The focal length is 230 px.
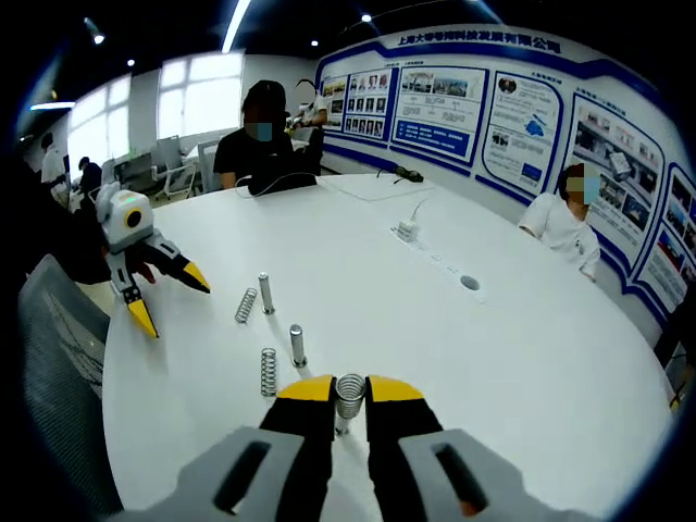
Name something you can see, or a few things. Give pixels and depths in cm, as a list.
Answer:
- spring (348,395): 10.8 cm

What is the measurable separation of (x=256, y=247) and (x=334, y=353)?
0.257m

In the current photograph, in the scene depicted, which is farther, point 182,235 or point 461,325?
point 182,235

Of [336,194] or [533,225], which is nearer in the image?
[336,194]

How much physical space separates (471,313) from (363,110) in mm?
3448

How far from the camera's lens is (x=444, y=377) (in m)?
0.224

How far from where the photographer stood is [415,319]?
295 mm

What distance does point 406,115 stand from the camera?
7.328 ft

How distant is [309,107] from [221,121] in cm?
252.6

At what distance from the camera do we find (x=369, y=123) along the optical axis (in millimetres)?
2803

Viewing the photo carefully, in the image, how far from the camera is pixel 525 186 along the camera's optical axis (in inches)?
56.39

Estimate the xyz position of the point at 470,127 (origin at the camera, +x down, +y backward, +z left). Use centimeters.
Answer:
(-134.0, -166.1, -112.5)

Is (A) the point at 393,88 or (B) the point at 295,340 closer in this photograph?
(B) the point at 295,340

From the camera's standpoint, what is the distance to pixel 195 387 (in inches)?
6.82

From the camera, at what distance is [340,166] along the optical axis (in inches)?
147.01

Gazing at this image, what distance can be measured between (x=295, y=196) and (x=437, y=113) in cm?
218.1

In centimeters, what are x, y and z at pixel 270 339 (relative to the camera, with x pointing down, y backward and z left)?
(8.2, -24.4, 9.4)

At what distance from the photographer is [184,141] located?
2964mm
